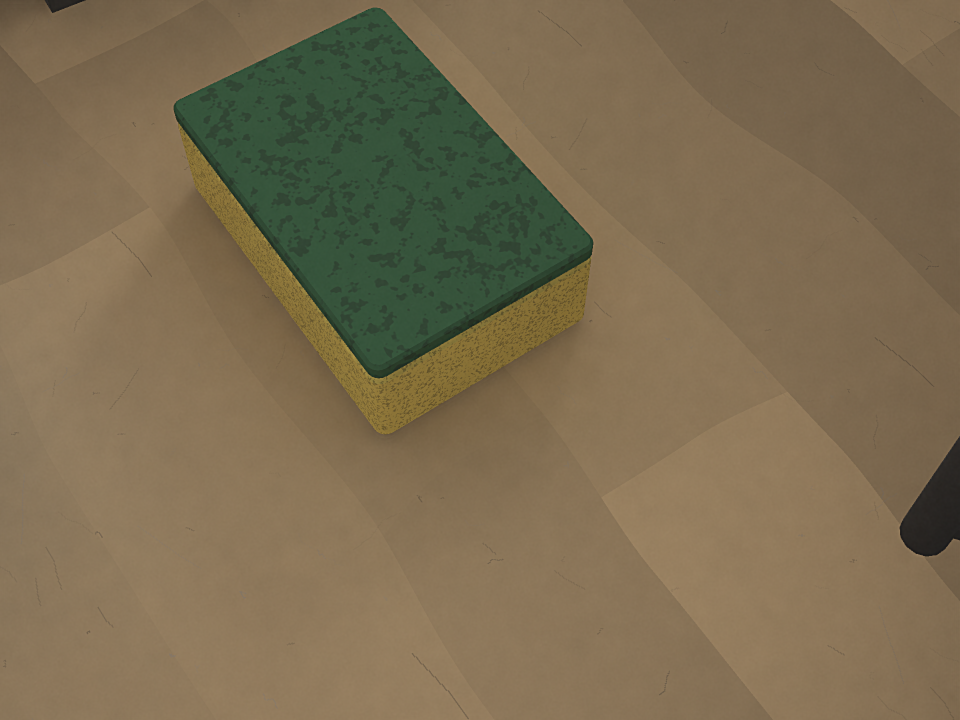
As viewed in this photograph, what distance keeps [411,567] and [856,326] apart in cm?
15.0

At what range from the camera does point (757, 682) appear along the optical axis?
1.084 feet

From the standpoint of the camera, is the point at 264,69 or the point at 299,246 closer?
the point at 299,246

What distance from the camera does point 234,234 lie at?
0.394 meters

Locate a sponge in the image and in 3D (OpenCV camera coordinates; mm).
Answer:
[385,215], at (-26, -40, 359)

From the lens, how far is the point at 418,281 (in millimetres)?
348

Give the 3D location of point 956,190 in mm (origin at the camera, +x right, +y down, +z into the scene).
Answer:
(150, -53, 413)

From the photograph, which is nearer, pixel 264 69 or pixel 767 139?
pixel 264 69

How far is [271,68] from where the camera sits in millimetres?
387

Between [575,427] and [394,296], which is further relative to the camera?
[575,427]

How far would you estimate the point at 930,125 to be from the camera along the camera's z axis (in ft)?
1.401

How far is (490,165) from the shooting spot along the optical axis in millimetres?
368

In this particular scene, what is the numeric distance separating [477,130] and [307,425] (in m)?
0.097

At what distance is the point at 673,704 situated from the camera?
32.7cm

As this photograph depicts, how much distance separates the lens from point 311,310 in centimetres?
35.7

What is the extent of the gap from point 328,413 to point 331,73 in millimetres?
101

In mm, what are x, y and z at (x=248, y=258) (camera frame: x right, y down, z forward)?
(-70, -31, 394)

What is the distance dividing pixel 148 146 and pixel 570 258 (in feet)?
0.501
